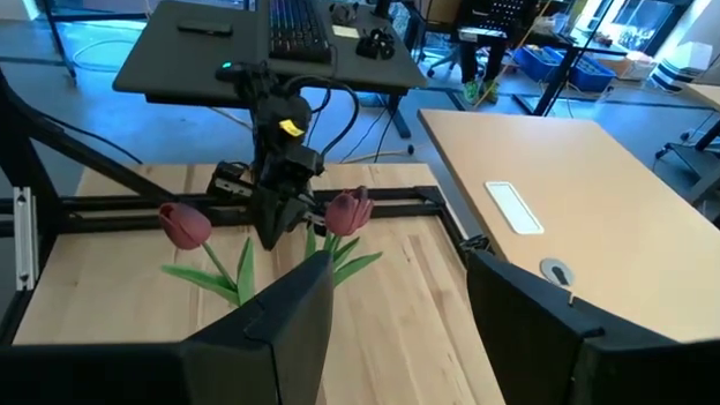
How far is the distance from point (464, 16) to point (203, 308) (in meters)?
2.209

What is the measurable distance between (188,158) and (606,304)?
214.7 cm

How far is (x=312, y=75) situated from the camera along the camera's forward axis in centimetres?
94.1

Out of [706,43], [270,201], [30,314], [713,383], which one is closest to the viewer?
[713,383]

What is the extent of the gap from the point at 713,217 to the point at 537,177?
242.4 centimetres

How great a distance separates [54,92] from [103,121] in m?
0.455

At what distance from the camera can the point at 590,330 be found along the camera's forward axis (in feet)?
0.197

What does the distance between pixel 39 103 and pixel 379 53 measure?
7.777 feet

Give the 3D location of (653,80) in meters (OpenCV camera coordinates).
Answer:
(3.889, -1.621, 4.792)

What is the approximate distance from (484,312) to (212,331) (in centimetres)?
6.3

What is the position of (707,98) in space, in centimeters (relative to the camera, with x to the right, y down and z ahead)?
(184.3, -55.1, 191.1)

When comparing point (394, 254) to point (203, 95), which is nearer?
point (394, 254)

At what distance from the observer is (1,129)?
1.658 ft

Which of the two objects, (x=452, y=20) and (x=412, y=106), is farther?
(x=412, y=106)

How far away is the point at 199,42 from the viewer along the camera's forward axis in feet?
3.707

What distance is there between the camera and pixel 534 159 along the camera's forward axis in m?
1.137

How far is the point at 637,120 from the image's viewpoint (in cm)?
378.9

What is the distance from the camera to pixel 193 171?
823 mm

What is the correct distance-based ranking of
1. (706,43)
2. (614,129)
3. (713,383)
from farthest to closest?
1. (706,43)
2. (614,129)
3. (713,383)

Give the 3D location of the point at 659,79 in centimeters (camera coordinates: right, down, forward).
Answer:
(391.4, -161.5, 472.7)

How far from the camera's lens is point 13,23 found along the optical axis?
2.878 meters

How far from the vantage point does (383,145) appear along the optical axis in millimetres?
2632

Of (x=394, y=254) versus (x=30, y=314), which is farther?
(x=394, y=254)
